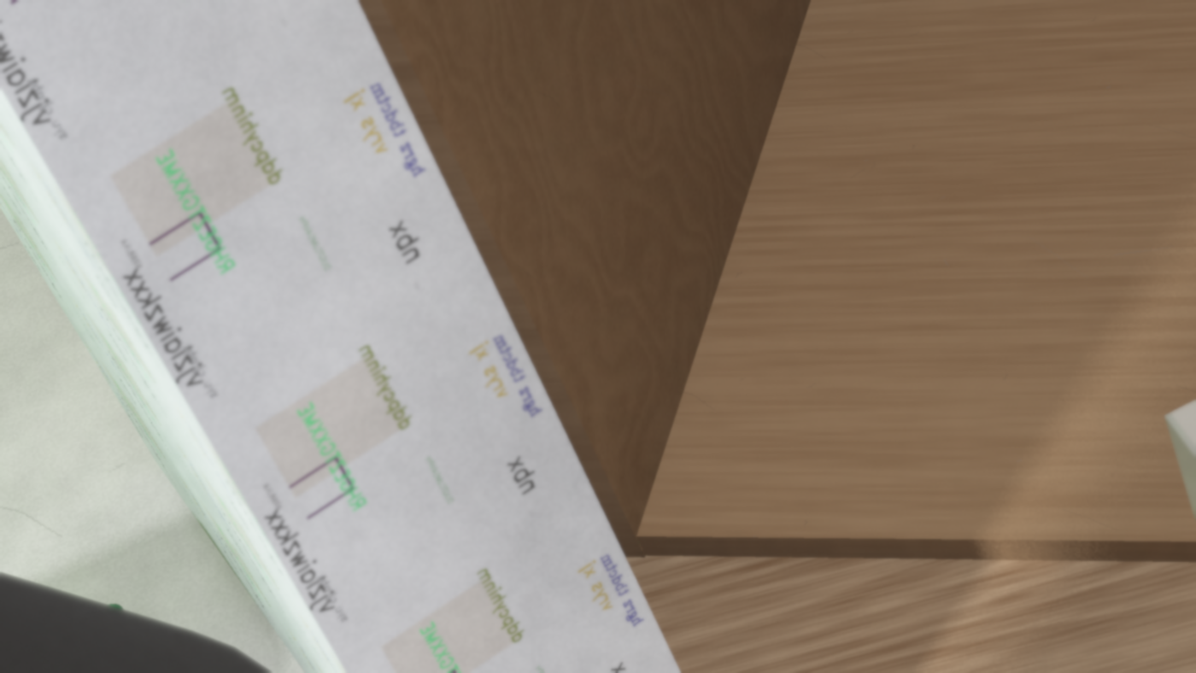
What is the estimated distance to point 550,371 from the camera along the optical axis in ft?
2.310

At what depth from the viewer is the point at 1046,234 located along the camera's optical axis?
765 mm

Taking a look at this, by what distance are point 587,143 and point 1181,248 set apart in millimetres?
137

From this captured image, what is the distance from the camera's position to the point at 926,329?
757 millimetres

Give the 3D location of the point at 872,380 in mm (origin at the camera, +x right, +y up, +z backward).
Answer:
(61, -10, -751)

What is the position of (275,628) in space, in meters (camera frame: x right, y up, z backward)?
(-0.072, -0.065, -0.753)

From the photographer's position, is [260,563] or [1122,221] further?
[1122,221]

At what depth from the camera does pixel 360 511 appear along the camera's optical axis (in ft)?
1.858

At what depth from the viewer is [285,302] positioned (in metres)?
0.536

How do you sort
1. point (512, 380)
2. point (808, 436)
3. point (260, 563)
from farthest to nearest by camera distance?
point (808, 436), point (260, 563), point (512, 380)

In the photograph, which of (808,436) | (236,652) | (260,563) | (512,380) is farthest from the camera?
(808,436)

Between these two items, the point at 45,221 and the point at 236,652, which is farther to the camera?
the point at 45,221

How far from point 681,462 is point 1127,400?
0.100 metres

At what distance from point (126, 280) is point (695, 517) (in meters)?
0.245

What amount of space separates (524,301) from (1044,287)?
0.132m

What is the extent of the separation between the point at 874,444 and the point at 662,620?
0.060 meters

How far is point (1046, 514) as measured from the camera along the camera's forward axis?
70.8 centimetres

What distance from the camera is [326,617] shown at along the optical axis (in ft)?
1.888

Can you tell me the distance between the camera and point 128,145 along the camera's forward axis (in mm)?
506

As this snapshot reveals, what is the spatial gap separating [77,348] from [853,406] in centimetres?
21.8

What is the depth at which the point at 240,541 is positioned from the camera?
0.656 m

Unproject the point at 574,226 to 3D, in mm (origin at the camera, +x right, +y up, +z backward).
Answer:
(-5, 23, -713)
